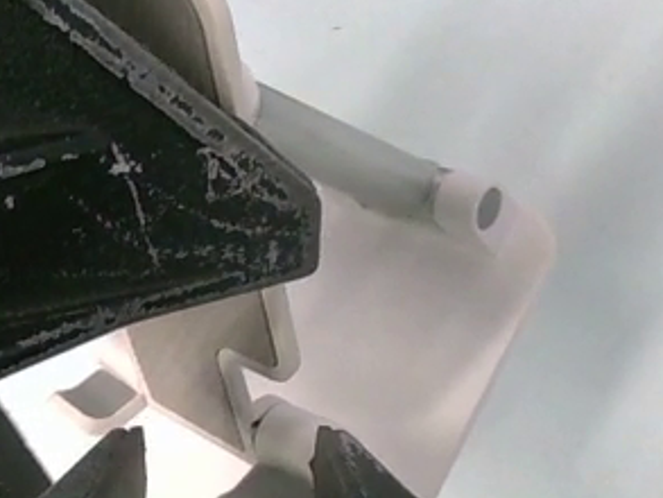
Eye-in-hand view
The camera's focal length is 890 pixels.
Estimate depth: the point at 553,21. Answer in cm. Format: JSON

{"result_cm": 32.9}

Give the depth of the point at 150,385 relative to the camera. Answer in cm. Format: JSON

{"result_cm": 17.3}

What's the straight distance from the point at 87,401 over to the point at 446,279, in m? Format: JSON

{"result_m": 0.083}

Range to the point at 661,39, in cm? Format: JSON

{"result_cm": 31.1}

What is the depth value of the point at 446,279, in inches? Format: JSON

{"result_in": 7.9}

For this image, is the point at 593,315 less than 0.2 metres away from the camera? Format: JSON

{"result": false}

